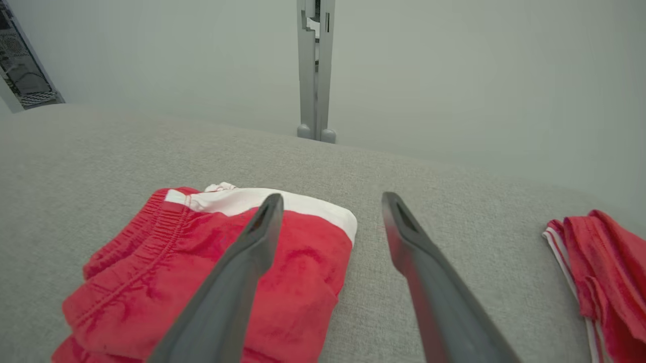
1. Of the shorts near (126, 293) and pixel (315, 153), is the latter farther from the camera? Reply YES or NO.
YES.
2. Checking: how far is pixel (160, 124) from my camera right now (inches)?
15.4 inches.
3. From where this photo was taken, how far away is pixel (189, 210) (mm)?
186 millimetres.
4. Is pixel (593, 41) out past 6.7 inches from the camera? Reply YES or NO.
YES.
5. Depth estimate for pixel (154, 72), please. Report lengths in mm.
725 millimetres.
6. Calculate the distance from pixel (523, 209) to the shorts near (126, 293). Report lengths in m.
0.374 metres.
